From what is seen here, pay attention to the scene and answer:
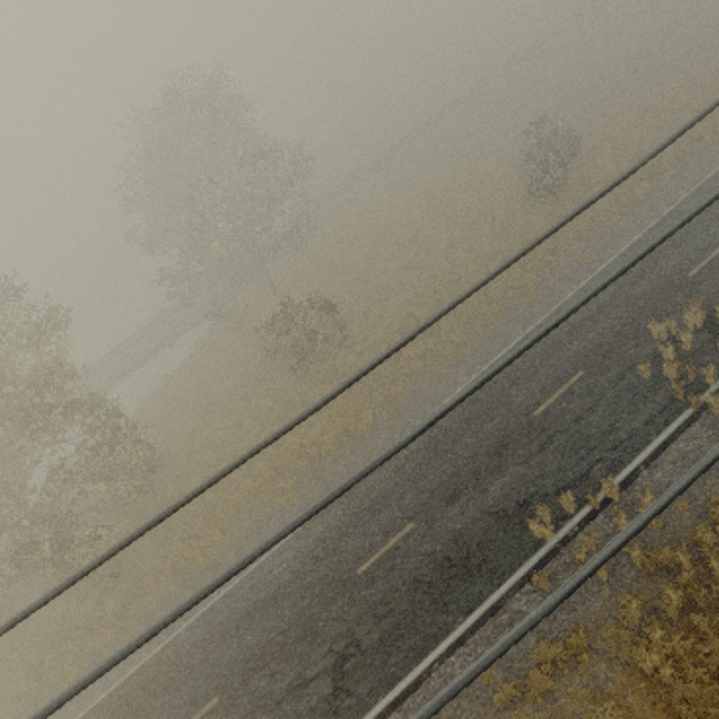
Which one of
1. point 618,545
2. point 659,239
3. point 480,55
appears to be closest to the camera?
point 618,545

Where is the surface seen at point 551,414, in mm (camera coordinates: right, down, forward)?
(5783, 1713, 20017)

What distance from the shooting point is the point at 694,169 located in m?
28.6

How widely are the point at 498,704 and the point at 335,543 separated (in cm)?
723

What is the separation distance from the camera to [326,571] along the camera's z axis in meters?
18.9

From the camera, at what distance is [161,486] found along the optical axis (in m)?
27.8

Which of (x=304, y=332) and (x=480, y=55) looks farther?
(x=480, y=55)

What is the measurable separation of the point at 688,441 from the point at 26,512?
2359 centimetres

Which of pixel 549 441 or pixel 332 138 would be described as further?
pixel 332 138

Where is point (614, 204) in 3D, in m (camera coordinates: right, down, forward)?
(10.77, -6.63, 28.61)

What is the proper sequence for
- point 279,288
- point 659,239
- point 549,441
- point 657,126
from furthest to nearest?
point 279,288
point 657,126
point 549,441
point 659,239

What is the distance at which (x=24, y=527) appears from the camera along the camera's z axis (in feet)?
74.8

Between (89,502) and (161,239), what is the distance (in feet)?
61.1

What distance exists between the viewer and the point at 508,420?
20.7m

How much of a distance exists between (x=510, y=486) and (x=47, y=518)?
52.3 feet

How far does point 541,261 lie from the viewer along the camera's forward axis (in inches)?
1091

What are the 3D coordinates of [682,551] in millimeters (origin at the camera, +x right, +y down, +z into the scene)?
(6909, 4185, 14310)

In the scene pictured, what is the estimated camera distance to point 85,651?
2127 centimetres

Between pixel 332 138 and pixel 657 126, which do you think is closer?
pixel 657 126
